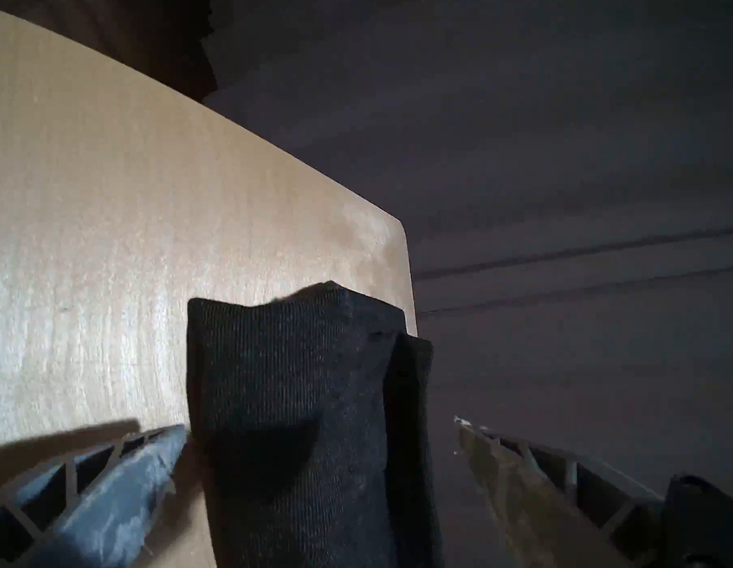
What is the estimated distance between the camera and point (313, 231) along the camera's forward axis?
261 millimetres

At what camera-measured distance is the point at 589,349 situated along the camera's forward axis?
79.9 cm

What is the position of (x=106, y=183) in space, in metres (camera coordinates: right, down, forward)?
(-0.093, -0.038, 0.132)

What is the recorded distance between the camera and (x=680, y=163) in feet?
2.404

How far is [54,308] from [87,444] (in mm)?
44

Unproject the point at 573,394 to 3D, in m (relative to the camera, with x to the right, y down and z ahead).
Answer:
(0.438, 0.224, 0.805)

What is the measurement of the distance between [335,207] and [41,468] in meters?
0.253

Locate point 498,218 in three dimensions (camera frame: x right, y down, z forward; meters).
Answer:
(0.286, -0.144, 0.871)

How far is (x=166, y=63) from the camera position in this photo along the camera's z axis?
1.117 meters

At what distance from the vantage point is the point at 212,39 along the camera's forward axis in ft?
4.042

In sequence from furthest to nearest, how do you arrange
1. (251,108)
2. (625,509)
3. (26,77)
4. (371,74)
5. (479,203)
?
1. (251,108)
2. (371,74)
3. (479,203)
4. (26,77)
5. (625,509)

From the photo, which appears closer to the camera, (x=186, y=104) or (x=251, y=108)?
(x=186, y=104)

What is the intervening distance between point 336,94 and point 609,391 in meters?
0.951

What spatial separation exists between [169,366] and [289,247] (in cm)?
11.0

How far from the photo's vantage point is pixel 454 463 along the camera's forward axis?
88.7 cm

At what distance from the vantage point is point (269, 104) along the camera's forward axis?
1.122 metres

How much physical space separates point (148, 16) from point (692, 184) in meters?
1.469

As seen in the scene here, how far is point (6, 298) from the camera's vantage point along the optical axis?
3.72 inches

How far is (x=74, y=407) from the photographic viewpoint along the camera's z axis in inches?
4.21

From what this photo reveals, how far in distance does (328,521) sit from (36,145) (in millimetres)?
189

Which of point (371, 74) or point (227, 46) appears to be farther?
point (227, 46)

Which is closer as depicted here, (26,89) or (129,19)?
(26,89)

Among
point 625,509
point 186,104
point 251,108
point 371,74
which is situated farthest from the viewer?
point 251,108
